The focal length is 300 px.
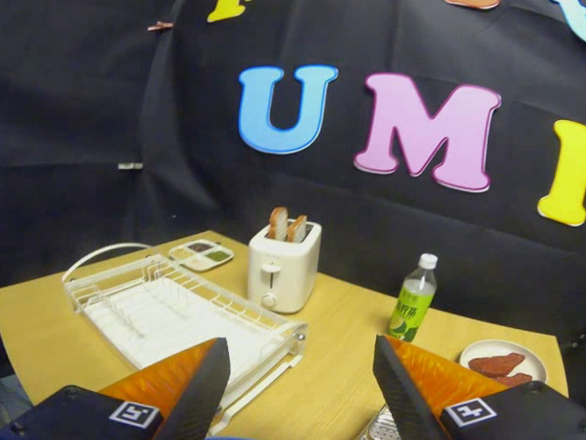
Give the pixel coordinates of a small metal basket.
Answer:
(380, 439)

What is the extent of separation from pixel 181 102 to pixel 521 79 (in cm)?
107.4

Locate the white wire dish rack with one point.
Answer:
(173, 315)

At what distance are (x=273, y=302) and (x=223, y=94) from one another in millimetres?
739

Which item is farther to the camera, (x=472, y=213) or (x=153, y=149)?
(x=153, y=149)

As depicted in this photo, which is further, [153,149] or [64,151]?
[153,149]

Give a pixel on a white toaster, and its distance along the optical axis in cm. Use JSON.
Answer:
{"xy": [283, 272], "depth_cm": 54.2}

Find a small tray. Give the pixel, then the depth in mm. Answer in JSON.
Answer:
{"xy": [200, 255], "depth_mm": 776}

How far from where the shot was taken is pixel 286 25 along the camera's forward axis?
717 millimetres

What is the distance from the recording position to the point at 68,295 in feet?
1.475

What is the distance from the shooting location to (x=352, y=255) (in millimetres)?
786

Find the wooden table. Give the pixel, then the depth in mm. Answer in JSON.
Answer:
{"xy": [336, 393], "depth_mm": 376}

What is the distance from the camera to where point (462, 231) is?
0.645m

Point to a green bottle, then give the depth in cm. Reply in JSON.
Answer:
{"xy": [413, 301], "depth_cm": 45.4}

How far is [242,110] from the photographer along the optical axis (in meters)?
0.840

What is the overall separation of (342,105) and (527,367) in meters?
0.816

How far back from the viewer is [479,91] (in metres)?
0.550

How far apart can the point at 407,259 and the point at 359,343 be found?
0.313 metres

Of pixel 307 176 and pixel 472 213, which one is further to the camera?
pixel 307 176

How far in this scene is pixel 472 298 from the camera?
25.97 inches

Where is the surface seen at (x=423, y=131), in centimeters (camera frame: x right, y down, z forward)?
(31.1, -24.5, 63.5)

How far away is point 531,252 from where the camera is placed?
57.2 cm

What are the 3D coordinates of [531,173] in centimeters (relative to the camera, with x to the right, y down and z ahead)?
(57.3, -13.2, 53.8)
